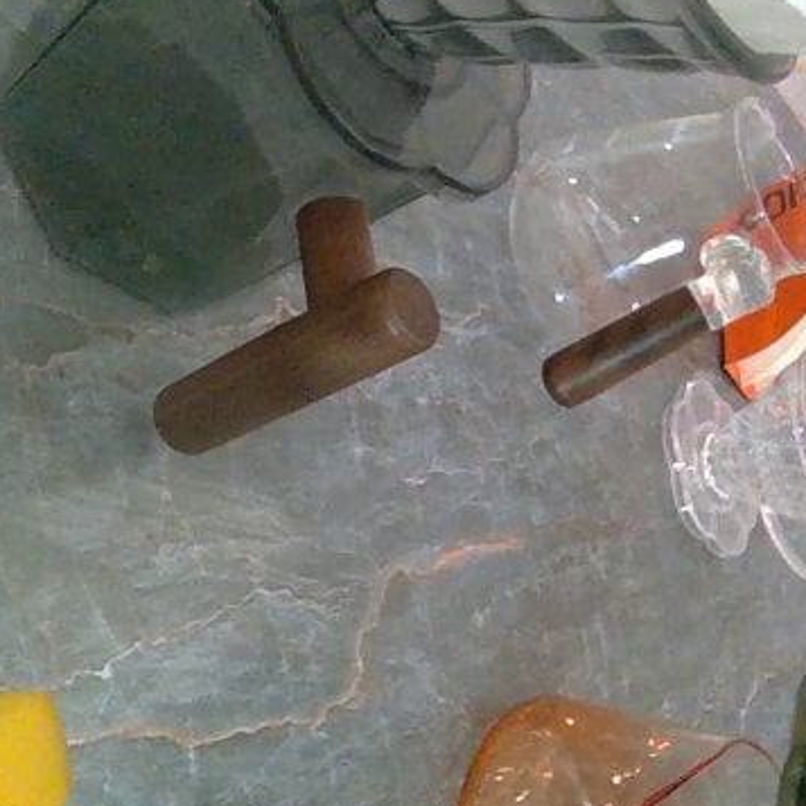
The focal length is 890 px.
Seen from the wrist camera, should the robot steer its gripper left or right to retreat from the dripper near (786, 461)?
Left.
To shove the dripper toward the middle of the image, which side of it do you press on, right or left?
Right.
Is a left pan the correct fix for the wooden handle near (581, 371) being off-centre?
No.
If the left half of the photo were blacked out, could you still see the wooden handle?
Yes.
